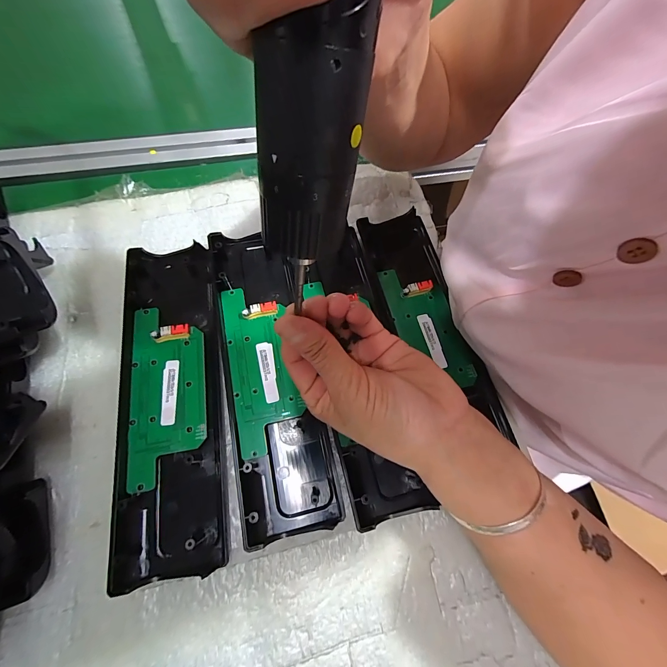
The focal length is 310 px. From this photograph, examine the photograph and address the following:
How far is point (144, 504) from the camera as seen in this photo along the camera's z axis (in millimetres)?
218

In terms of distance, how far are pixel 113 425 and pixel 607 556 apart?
1.061 feet

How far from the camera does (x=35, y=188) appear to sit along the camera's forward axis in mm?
321

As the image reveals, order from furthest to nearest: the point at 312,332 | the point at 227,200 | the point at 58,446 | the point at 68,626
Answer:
the point at 227,200 > the point at 58,446 > the point at 68,626 > the point at 312,332

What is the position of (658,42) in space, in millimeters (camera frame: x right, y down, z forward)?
(122, -110, 118)

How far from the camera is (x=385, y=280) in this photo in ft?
0.94

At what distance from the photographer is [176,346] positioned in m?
0.25

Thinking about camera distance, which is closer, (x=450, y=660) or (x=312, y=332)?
(x=312, y=332)

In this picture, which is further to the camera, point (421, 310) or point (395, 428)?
point (421, 310)

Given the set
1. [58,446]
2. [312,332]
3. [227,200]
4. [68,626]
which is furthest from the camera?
[227,200]

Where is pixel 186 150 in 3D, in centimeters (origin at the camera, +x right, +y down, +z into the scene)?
(-16.3, -20.3, 34.9)

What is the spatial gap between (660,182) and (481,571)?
0.808ft

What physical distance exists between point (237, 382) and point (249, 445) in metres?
0.05

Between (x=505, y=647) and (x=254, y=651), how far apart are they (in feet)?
0.54

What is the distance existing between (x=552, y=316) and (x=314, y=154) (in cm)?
13.6

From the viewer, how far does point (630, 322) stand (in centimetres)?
12.9

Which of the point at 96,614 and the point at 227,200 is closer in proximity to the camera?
the point at 96,614

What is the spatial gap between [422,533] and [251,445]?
0.14 m

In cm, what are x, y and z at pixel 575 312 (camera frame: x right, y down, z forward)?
(11.2, -1.0, 14.6)

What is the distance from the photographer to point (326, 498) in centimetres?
22.6

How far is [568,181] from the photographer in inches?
5.22

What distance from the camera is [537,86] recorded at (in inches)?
5.91

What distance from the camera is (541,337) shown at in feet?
0.53
